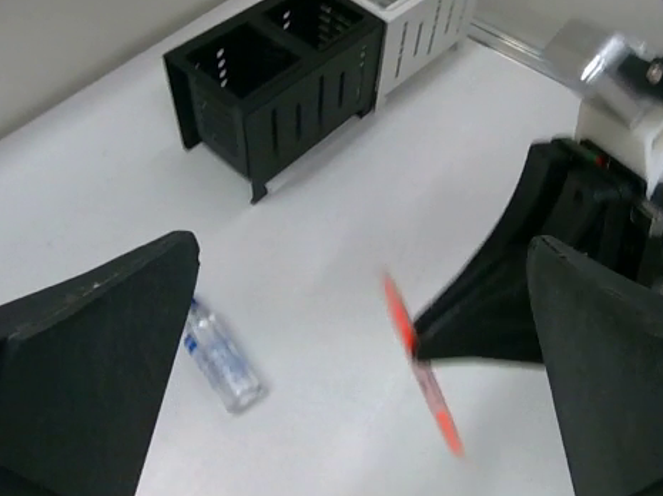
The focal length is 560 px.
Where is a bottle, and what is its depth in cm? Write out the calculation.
Location: (208, 344)
Edges: (200, 367), (234, 344)
Size in pixels = sqrt((234 - 200)^2 + (367 - 344)^2) = 41 px
Real size ≈ 3.1 cm
Depth = focal length * real size / size in pixels = 560 * 3.1 / 41 = 42.3 cm
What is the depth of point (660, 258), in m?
0.240
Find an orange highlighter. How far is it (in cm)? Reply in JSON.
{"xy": [424, 375], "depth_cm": 29.8}
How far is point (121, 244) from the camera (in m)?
0.516
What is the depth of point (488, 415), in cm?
46.0
